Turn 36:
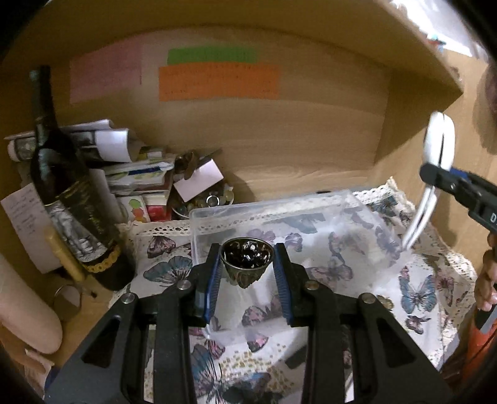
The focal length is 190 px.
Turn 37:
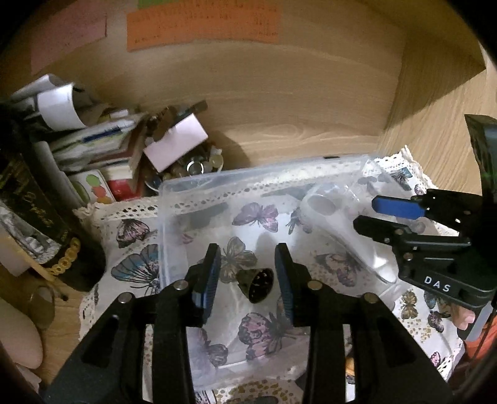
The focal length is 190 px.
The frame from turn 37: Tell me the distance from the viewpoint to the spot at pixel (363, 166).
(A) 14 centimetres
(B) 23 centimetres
B
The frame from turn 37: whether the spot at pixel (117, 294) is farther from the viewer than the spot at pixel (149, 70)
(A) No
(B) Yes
A
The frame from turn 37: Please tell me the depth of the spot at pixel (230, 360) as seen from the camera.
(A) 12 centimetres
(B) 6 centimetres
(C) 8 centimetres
A
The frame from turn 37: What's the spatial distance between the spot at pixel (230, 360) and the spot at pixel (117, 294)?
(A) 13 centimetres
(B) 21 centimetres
A
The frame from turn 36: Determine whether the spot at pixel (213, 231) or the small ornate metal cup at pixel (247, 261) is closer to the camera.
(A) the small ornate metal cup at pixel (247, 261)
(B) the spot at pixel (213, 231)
A
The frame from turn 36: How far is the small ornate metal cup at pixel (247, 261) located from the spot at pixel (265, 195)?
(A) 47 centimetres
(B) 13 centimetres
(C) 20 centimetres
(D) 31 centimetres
D
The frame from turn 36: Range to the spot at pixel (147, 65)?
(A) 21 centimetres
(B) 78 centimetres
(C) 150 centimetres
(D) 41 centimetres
A
